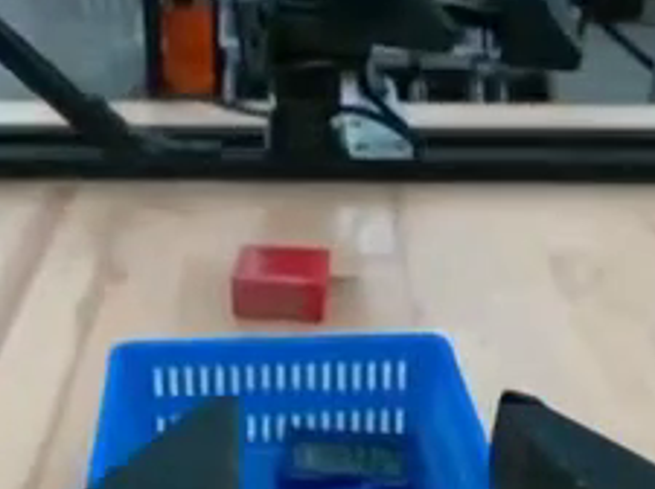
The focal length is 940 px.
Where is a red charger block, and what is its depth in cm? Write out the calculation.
Pixel: (278, 280)
Endpoints: (231, 281), (327, 285)
Size in the image = sqrt((327 - 231)^2 + (285 - 281)^2) = 96 px
Physical size ≈ 5.4 cm
Depth = focal length * physical size / size in the image = 940 * 5.4 / 96 = 52.9 cm
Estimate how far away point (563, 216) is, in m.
0.654
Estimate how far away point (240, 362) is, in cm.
42.1
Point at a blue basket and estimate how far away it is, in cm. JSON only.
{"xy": [347, 382], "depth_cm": 42.6}
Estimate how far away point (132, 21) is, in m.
2.734
